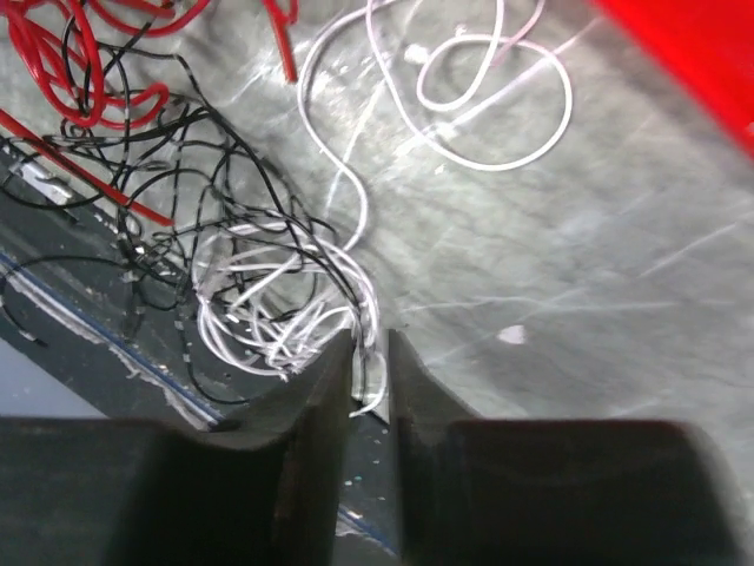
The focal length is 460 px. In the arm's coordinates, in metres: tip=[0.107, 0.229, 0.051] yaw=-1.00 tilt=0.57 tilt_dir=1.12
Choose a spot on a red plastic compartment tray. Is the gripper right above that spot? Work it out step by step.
Red plastic compartment tray: pixel (700, 38)
Where the gripper would land: (406, 289)
Gap right in the image ≈ 0.077 m
Gap up in the image ≈ 0.084 m
Image right, in the arm's axes = (cos(yaw), sin(yaw)) = (cos(-1.00), sin(-1.00)) = (0.540, -0.841)
Image up, in the arm's axes = (-sin(yaw), cos(yaw)) = (0.841, 0.540)
Move = gap right · image right + gap up · image up = 0.077 · (0.540, -0.841) + 0.084 · (0.841, 0.540) = (0.112, -0.019) m
Target = tip + move = (0.107, 0.229) + (0.112, -0.019) = (0.219, 0.210) m
Length of the move = √(0.112² + (-0.019)²) = 0.114 m
Lined up (within 0.02 m)? 0.114 ≥ 0.02, so no
